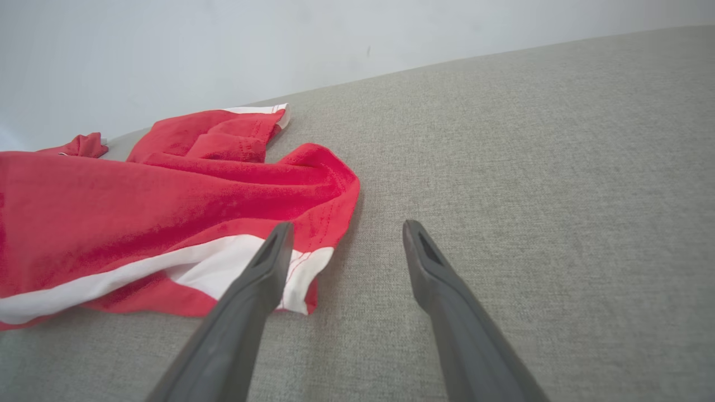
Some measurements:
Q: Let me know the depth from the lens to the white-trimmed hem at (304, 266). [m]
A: 0.136 m
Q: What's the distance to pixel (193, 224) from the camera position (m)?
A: 0.172 m
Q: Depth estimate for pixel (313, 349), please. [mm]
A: 122 mm
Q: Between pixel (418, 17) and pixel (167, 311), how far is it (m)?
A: 0.533 m
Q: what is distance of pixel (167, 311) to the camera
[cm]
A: 15.6 cm
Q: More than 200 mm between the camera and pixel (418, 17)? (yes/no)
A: Yes
